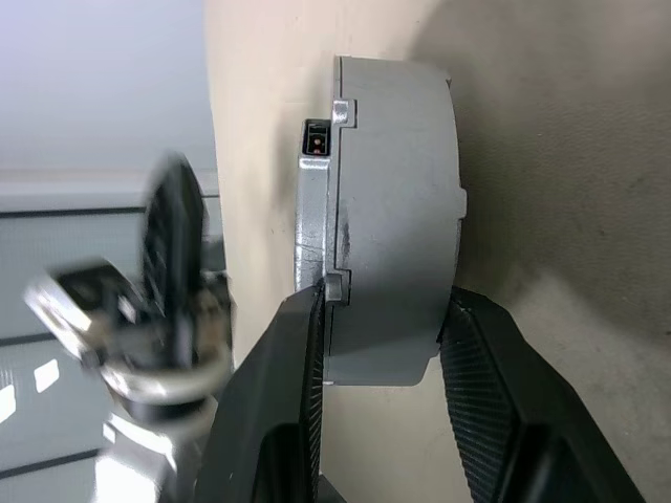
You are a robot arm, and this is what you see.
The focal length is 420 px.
| nearer item, the point at (586, 416) vs the thin silver lid at pixel (314, 210) | The point at (586, 416) |
| measured depth of the housing at pixel (396, 220) | 8.3 centimetres |
| the point at (556, 192) camera range | 9.0 centimetres |
| far object the point at (122, 408) vs the point at (610, 234) | The point at (122, 408) |
